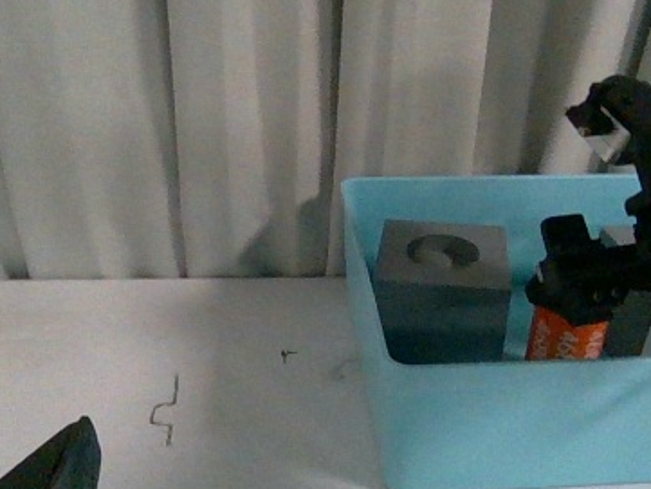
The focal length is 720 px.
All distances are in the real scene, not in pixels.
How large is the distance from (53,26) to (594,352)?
0.423 m

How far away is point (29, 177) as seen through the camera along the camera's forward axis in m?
0.570

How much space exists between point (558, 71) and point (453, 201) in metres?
0.125

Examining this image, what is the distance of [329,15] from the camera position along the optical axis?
0.523 m

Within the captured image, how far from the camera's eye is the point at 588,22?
1.734 feet

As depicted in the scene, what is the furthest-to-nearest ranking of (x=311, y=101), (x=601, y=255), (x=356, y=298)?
(x=311, y=101)
(x=356, y=298)
(x=601, y=255)

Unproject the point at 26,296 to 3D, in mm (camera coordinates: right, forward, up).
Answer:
(-253, 600, -44)

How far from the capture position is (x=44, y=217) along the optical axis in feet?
1.940

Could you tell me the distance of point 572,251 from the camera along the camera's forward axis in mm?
383

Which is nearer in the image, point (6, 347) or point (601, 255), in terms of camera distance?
point (601, 255)

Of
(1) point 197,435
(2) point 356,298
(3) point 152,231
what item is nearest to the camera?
(1) point 197,435

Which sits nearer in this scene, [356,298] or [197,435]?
[197,435]

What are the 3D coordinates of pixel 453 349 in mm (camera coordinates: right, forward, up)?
(86, 484, -71)

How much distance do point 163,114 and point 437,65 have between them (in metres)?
0.210

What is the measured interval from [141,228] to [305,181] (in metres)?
0.145

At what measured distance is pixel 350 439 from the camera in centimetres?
46.3

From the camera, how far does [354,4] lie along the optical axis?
0.506 metres

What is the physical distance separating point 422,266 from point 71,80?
11.43 inches

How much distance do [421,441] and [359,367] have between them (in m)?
0.142

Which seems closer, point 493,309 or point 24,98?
point 493,309

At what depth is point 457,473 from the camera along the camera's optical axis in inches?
16.18

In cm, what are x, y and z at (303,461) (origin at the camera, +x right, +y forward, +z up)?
(-1.4, 44.6, -13.6)

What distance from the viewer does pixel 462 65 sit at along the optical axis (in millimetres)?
534
